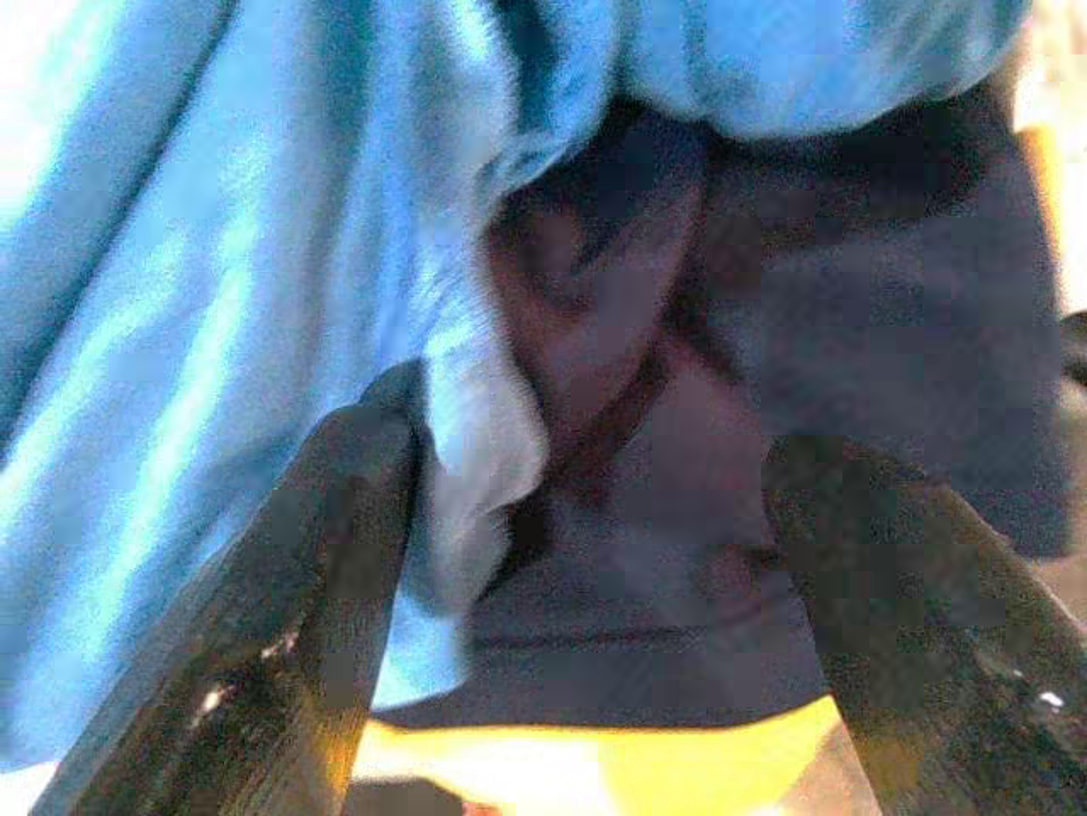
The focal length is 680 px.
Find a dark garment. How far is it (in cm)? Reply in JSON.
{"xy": [710, 296], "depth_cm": 12.4}
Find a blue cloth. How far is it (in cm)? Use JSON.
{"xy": [250, 191], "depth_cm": 8.5}
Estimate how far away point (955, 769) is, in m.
0.061
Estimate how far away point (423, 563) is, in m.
0.097
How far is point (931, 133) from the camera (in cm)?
12.8
